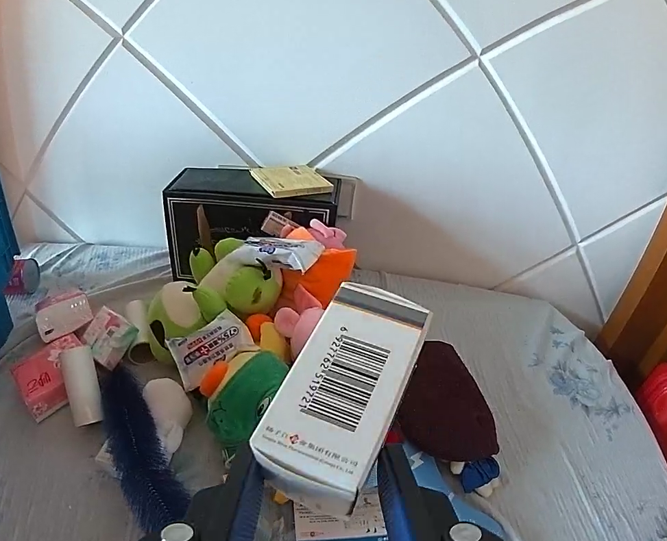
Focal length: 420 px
Nearer to camera: the spot at column 358, row 537, or the spot at column 516, row 451? Format: JSON Answer: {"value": "spot at column 358, row 537"}
Which one's nearer, the spot at column 202, row 360 or the spot at column 70, row 115? Format: JSON Answer: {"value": "spot at column 202, row 360"}
From the viewpoint of this shot, is the spot at column 550, row 379 under 10 in away? Format: JSON Answer: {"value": false}
the camera and the spot at column 21, row 294 less than 50 in apart? Format: JSON Answer: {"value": true}
